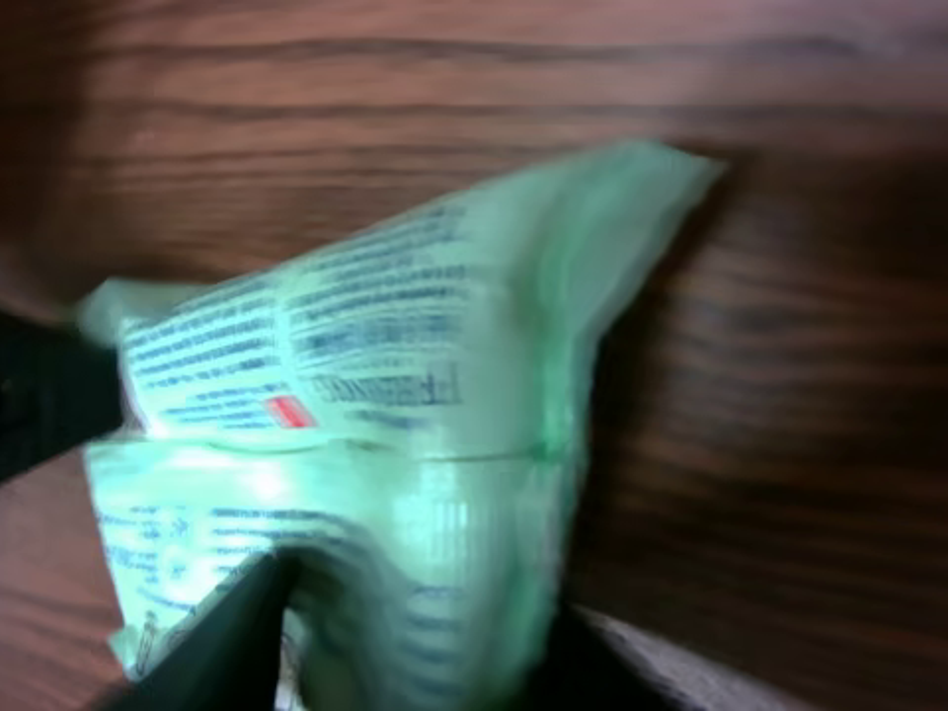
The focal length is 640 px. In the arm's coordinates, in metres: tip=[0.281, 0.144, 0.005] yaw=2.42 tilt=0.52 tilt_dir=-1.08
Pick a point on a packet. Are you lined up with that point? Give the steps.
Packet: pixel (360, 382)
Going straight down, the gripper lands at: (400, 588)
Offset right in the picture ≈ -0.002 m
Offset up in the picture ≈ 0.034 m
Picture right, in the arm's axes = (cos(yaw), sin(yaw)) = (cos(2.42), sin(2.42)) = (-0.751, 0.661)
Picture up, in the arm's axes = (-sin(yaw), cos(yaw)) = (-0.661, -0.751)
Move = offset right * picture right + offset up * picture up = -0.002 * (-0.751, 0.661) + 0.034 * (-0.661, -0.751) = (-0.021, -0.027) m
New position = tip + move = (0.281, 0.144) + (-0.021, -0.027) = (0.260, 0.117) m
Distance to move = sqrt((-0.021)^2 + (-0.027)^2) = 0.034 m
Lined up (within 0.02 m)? 0.034 >= 0.02, so no
